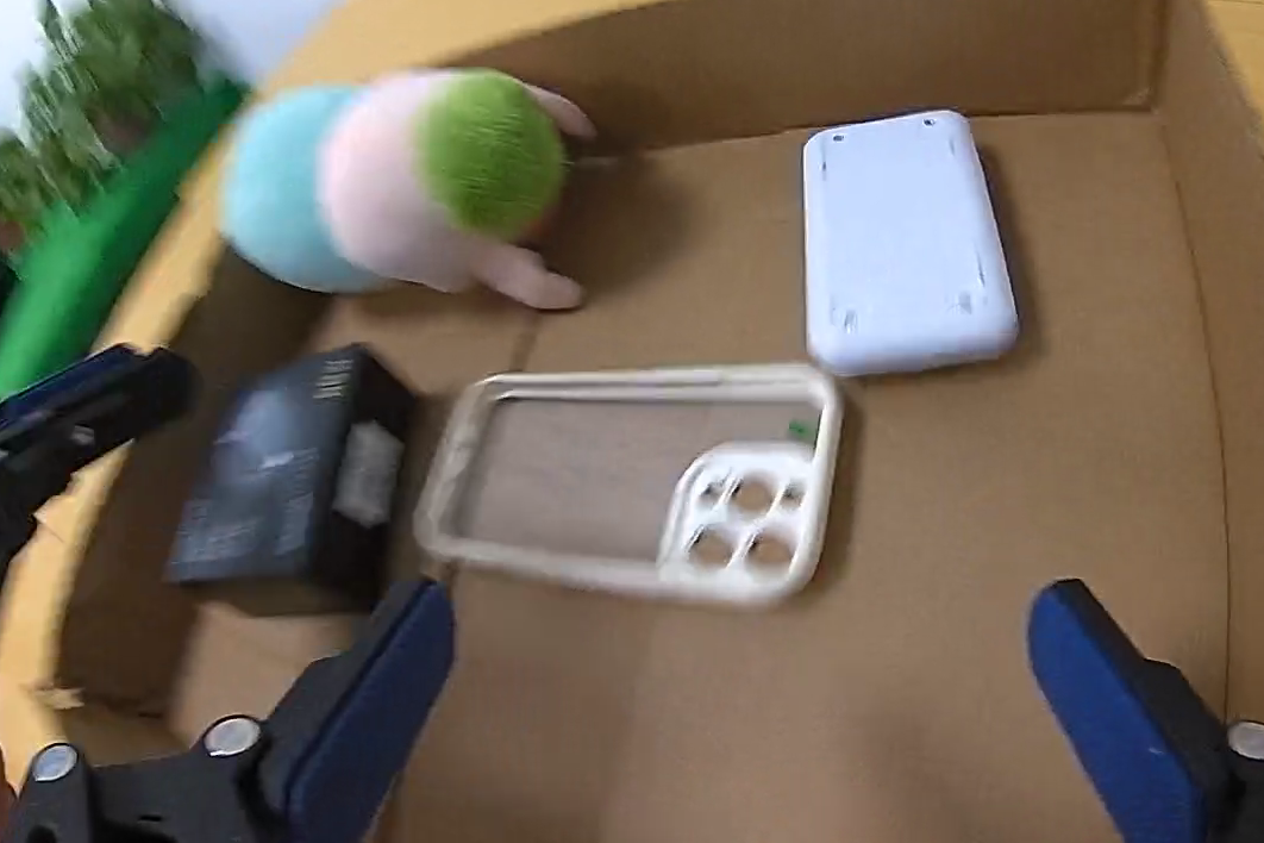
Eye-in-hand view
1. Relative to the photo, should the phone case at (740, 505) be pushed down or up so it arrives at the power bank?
up
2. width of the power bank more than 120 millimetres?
no
